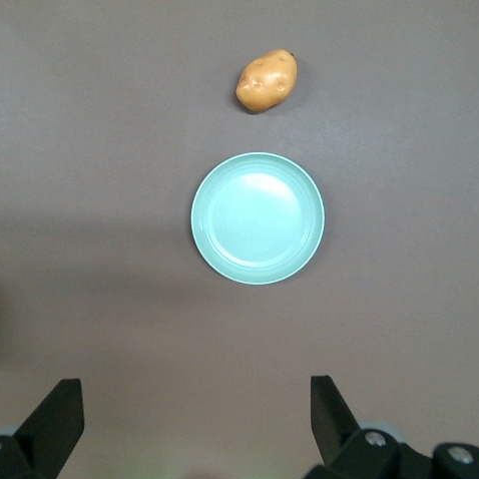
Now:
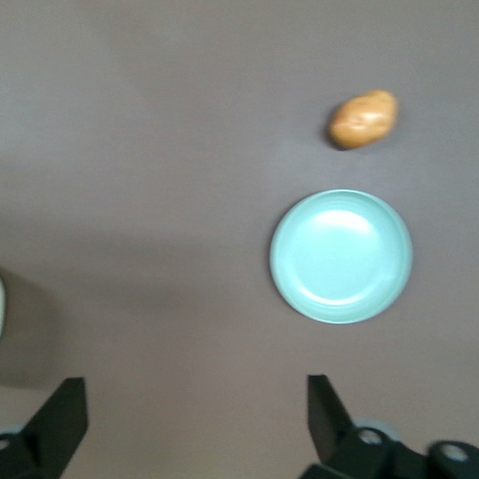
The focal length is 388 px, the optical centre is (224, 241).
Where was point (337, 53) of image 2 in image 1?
[239, 16]
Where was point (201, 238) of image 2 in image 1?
[125, 212]
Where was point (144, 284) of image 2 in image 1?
[75, 260]
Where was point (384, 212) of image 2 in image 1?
[297, 172]
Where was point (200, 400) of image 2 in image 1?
[141, 367]
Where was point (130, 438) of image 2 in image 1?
hidden
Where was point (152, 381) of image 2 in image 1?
[93, 352]
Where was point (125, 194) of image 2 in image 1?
[47, 174]
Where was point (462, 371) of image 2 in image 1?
[389, 322]
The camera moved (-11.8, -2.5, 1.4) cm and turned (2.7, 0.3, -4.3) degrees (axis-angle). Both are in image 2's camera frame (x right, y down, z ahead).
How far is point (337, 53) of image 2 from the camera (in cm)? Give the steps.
In image 1: (239, 16)
Lens distortion: small
Without the rotation = (239, 16) rotated by (-2.7, -0.3, 4.3) degrees = (252, 41)
Disparity in x = 252 - 337 = -85 px
Pixels from centre = 252 - 224 = 28 px
Depth = (focal length × move right - pixels from centre × move ahead) / disparity = (388 × (-11.8) - 28 × 1.4) / (-85) = (-4578.4 - 39.2) / (-85) = -4617.6 / (-85) = 54.3 cm
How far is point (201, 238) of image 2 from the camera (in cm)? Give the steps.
In image 1: (125, 212)
Lens distortion: small
Without the rotation = (125, 212) rotated by (-2.7, -0.3, 4.3) degrees = (125, 223)
Disparity in x = 125 - 201 = -76 px
Pixels from centre = 125 - 224 = -99 px
Depth = (focal length × move right - pixels from centre × move ahead) / disparity = (388 × (-11.8) - (-99) × 1.4) / (-76) = (-4578.4 - (-138.6)) / (-76) = -4439.8 / (-76) = 58.4 cm
